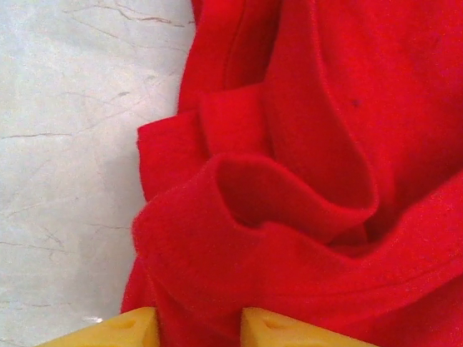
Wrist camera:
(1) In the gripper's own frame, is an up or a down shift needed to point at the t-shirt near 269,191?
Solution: Up.
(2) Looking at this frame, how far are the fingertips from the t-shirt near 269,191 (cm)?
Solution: 4.3 centimeters.
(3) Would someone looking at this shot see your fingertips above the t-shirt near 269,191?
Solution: No.
